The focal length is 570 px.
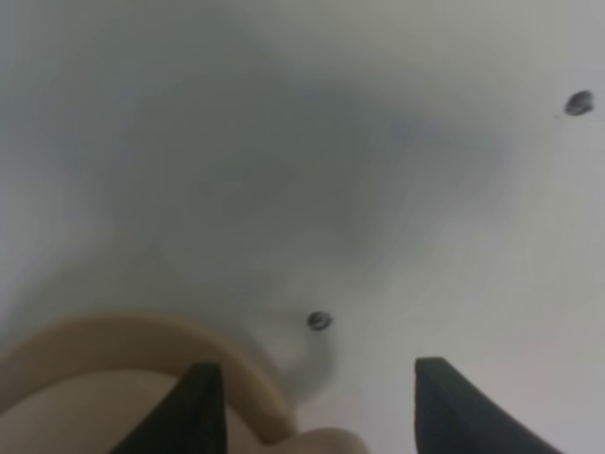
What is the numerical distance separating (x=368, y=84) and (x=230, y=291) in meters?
0.074

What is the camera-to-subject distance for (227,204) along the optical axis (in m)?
0.172

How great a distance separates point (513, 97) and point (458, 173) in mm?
26

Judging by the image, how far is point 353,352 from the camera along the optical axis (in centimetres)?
17.7

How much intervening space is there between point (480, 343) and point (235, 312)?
0.244 ft

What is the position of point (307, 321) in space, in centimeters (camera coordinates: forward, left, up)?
(17.7, -0.2, -3.0)

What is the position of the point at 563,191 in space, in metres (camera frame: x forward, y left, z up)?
(0.166, -0.075, 0.009)

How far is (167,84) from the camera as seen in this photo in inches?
6.57

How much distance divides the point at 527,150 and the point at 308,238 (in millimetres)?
67

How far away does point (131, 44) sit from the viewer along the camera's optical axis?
16.5 centimetres

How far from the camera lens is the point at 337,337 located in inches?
6.97

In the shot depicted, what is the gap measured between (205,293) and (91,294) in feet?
0.113

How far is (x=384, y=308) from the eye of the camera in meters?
0.175

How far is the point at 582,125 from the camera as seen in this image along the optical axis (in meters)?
0.163

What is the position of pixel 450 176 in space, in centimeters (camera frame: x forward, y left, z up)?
(16.8, -4.3, 1.4)

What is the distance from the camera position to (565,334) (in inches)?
6.74

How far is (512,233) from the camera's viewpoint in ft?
0.553

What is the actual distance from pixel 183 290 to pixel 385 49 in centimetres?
9.3
